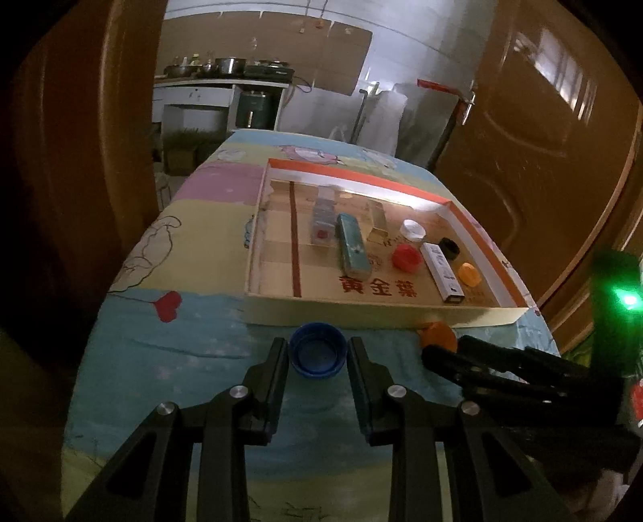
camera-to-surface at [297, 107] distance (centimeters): 162.1
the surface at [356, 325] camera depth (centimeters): 17.4
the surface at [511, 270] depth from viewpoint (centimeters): 33.4
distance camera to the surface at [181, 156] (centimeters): 142.1
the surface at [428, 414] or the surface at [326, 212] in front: surface at [428, 414]
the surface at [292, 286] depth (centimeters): 19.2
